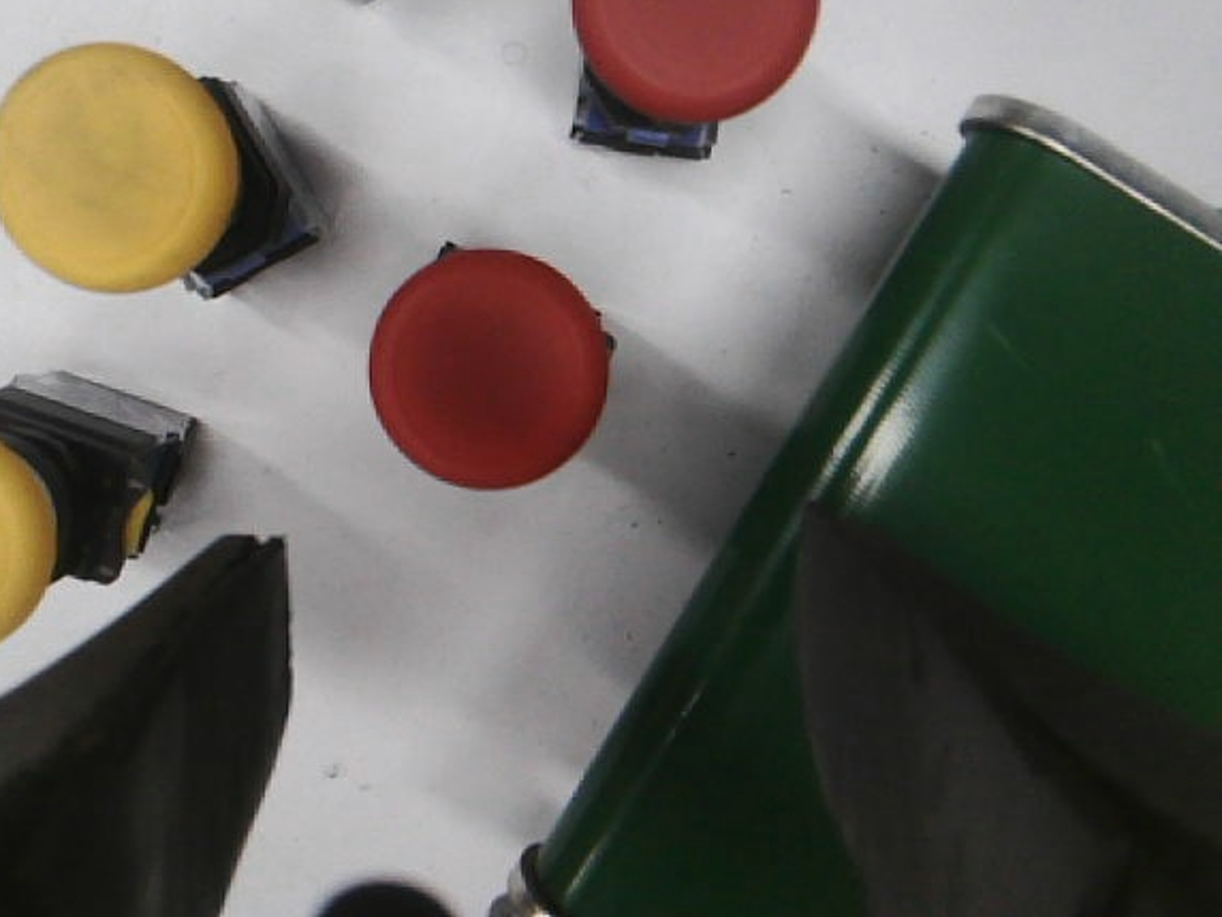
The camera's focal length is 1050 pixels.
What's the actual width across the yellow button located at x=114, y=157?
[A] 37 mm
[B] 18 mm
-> A
